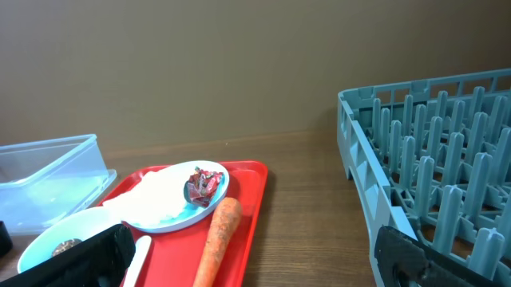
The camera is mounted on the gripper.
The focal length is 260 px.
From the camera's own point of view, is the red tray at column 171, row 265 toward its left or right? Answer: left
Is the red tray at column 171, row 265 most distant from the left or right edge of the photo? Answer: right
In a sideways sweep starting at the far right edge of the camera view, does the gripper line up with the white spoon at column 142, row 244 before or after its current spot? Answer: after
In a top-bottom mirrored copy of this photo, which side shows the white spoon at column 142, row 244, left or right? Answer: left
